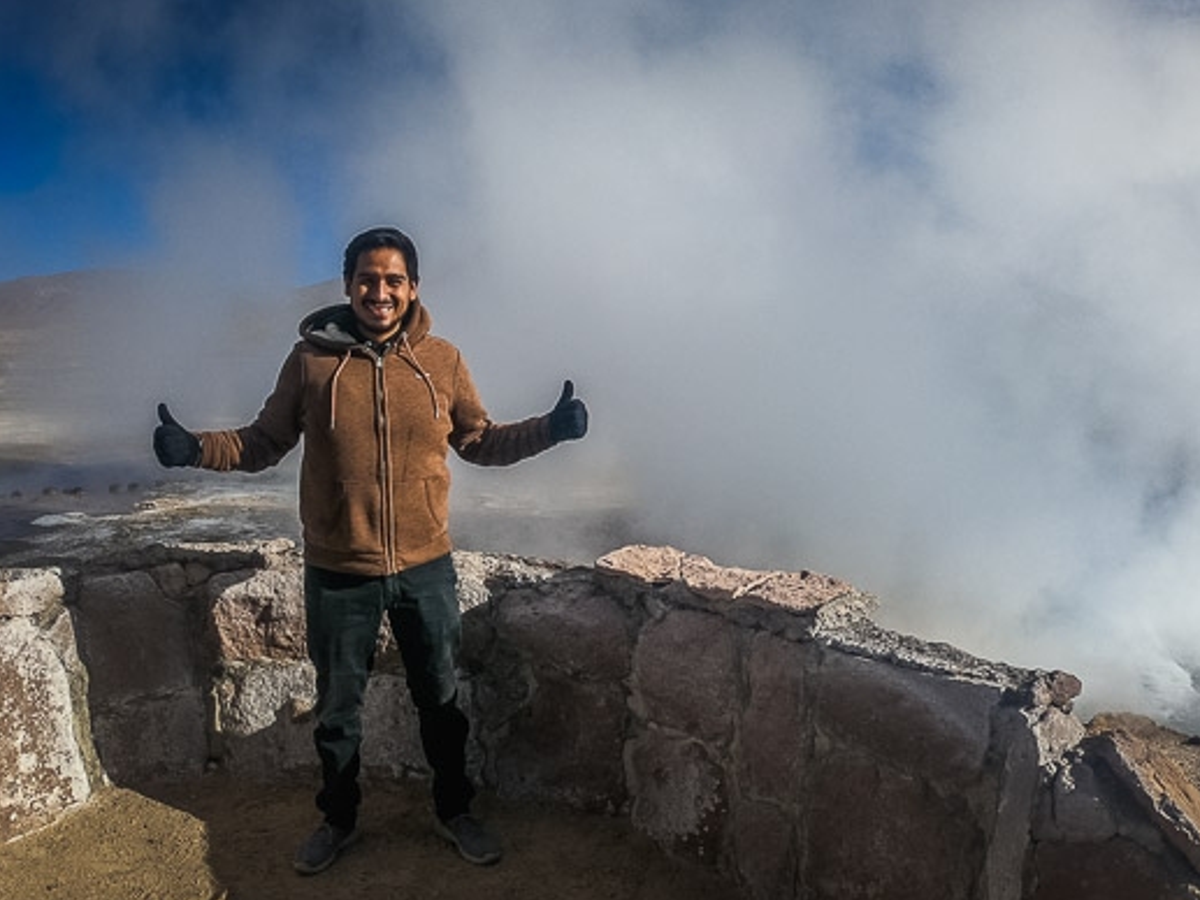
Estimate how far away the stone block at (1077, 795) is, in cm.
177.0
